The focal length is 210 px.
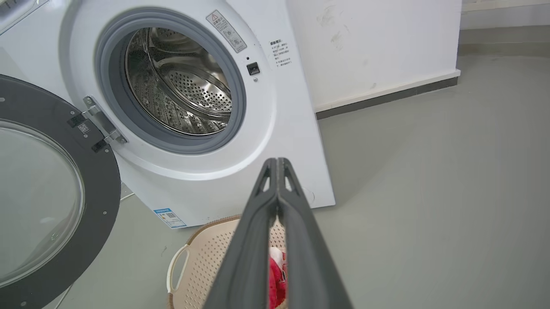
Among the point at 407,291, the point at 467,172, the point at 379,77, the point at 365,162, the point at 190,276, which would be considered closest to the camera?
the point at 407,291

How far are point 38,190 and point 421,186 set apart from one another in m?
0.949

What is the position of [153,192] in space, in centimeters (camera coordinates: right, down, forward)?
(-37.9, 12.7, 66.8)

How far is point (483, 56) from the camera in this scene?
3.494 ft

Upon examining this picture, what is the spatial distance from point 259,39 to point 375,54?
74.7cm

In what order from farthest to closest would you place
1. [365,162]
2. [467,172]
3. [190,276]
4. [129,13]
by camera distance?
[365,162] > [467,172] > [190,276] > [129,13]

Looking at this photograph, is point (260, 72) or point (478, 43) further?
point (478, 43)

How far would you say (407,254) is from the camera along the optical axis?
20.09 inches

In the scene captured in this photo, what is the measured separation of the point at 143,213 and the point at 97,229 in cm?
55.5

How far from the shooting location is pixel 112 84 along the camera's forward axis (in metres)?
0.486

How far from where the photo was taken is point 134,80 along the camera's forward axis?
590 millimetres

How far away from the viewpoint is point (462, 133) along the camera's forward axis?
28.97 inches

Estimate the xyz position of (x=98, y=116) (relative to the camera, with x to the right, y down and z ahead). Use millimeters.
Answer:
(-429, -88, 512)

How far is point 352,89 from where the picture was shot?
101.4 cm

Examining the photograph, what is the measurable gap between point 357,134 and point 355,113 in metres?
0.173

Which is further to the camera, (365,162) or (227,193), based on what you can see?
(365,162)

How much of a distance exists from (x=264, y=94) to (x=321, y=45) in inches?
23.89

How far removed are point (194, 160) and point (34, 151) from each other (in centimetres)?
31.8

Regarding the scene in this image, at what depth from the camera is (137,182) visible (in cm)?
64.5

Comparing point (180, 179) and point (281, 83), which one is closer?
point (281, 83)

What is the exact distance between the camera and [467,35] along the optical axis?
120.0 cm

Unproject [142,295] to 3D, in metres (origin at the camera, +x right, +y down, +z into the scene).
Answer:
(-0.415, 0.454, 0.656)

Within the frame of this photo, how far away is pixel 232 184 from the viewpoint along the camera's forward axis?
618 mm
